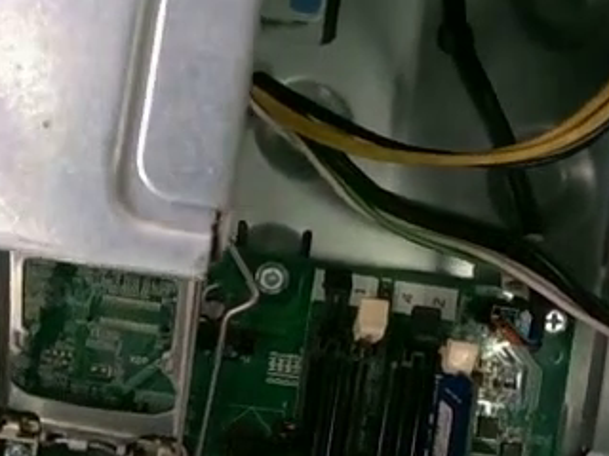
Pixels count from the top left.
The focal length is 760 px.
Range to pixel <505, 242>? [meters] 0.20 m
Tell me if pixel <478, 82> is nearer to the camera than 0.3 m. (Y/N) Y
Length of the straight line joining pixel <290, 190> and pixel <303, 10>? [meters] 0.05 m
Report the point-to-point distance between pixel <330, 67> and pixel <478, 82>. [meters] 0.04 m
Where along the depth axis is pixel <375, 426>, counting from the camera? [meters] 0.20 m
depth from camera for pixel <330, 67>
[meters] 0.21 m
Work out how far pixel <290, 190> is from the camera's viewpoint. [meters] 0.20 m
